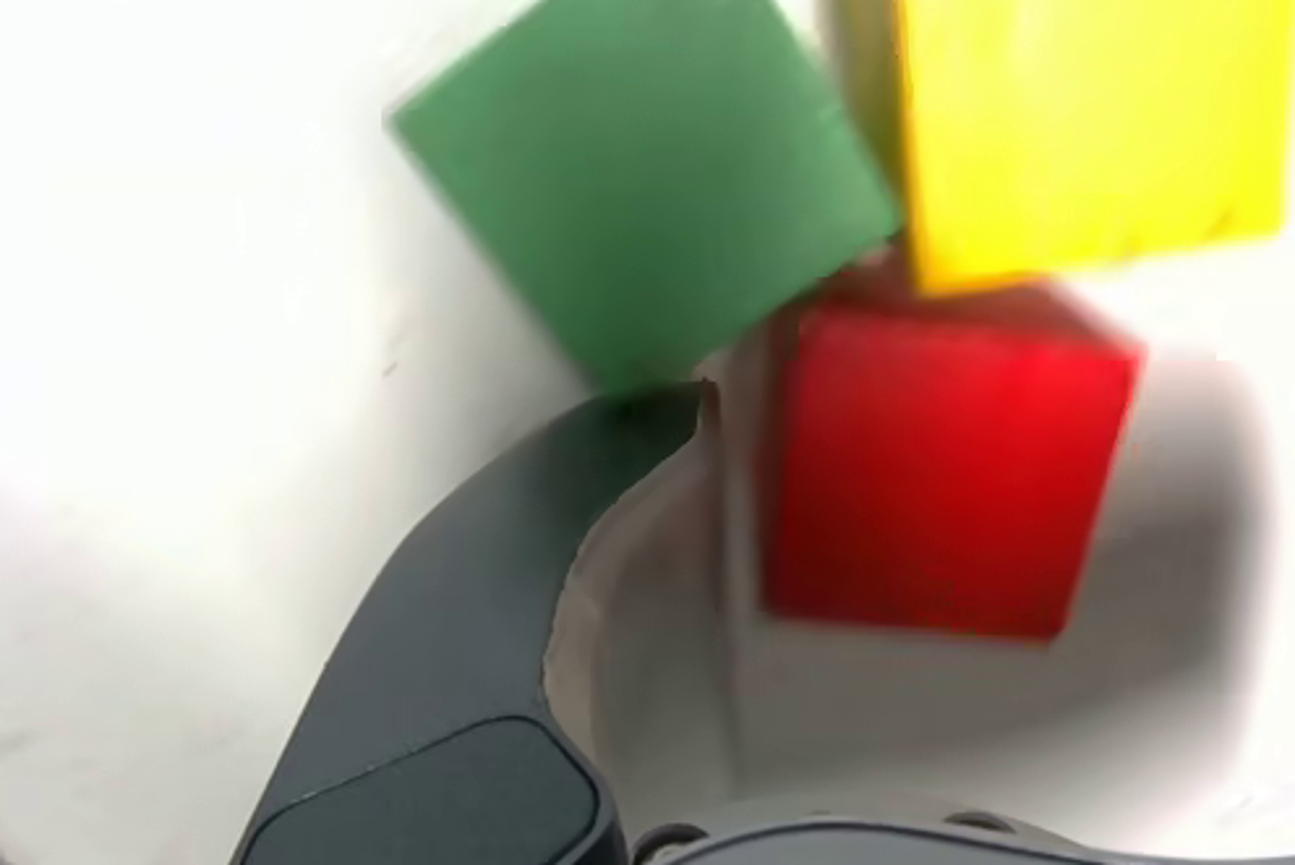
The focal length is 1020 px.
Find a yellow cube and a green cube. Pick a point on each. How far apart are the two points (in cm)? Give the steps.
Yellow cube: pixel (1095, 9), depth: about 10.7 cm
Green cube: pixel (654, 160), depth: about 11.0 cm
Offset in the image plane: about 4.9 cm
Depth offset = 11.0 - 10.7 = 0.3 cm
Distance = sqrt(offset in the image plane^2 + depth offset^2) = sqrt(4.9^2 + 0.3^2) = 4.9 cm
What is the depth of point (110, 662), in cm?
17.7
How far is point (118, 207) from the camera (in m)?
0.146
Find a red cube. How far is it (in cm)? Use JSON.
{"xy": [943, 445], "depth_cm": 12.1}
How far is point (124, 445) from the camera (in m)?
0.161
